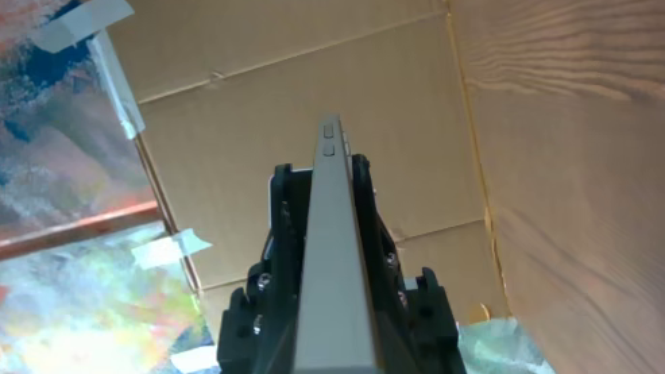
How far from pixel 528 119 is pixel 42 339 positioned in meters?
1.040

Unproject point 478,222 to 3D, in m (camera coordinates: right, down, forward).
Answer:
(0.280, 0.068, 0.848)

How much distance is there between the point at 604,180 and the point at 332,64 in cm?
50.1

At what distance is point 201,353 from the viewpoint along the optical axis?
93.0 cm

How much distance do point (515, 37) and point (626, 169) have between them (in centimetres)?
22.0

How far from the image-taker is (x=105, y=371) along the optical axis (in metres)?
0.948

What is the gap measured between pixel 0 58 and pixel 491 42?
84.7 cm

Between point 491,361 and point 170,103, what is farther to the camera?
point 491,361

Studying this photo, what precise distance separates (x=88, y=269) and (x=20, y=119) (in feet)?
1.047

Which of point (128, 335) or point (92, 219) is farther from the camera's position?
point (128, 335)

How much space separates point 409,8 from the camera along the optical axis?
75.4 cm

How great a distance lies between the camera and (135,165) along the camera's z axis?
32.62 inches

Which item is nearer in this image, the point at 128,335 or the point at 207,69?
the point at 207,69

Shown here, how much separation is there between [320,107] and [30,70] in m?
0.538

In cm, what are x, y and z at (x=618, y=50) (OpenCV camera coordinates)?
(21.3, -10.2, 32.8)

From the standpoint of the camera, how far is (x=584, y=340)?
21.06 inches

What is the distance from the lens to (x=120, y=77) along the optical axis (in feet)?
2.584

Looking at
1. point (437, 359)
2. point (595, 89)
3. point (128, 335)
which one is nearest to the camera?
point (437, 359)

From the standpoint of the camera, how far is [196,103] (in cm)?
79.6

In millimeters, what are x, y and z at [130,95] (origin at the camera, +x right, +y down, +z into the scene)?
(-372, -168, 795)

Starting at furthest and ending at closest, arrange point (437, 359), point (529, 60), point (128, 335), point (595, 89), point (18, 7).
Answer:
point (128, 335)
point (18, 7)
point (529, 60)
point (595, 89)
point (437, 359)

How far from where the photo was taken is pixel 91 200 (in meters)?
0.849

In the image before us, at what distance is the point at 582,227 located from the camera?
0.463m
